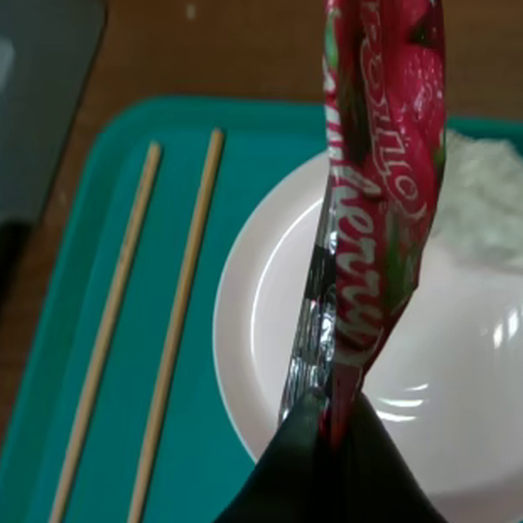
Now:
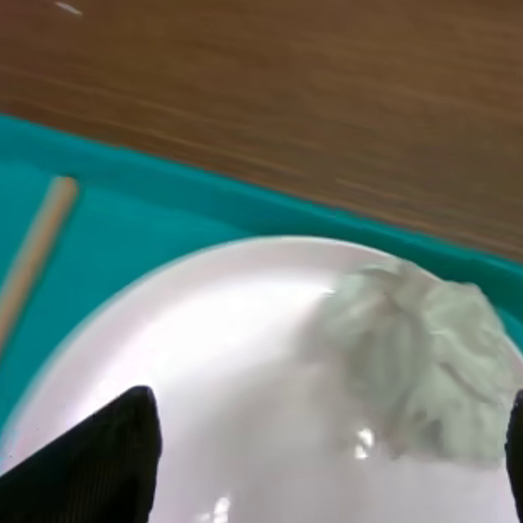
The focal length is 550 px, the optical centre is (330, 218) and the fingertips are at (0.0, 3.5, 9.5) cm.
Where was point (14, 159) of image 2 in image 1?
[178, 126]
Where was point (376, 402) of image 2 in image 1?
[438, 228]
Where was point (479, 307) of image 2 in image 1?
[505, 153]
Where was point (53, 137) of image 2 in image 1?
[200, 104]
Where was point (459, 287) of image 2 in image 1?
[491, 141]
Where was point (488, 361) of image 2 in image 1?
[512, 187]
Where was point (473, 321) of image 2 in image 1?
[499, 162]
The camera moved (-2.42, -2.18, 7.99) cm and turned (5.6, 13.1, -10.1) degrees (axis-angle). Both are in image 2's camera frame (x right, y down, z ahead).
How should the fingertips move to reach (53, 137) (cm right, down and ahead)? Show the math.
Same point in image 1: (200, 104)
Lens distortion: small, but the parallax is too slight for a reliable depth
Depth by eye ≈ 21.8 cm
Right of the camera ≈ -11.1 cm
Down from the camera ≈ -3.3 cm
Offset = (right, down, depth) − fingertips = (-11.1, -3.3, 21.8) − (0.0, 3.5, 9.5) = (-11.1, -6.8, 12.3) cm
Would the fingertips close on that exact spot? no
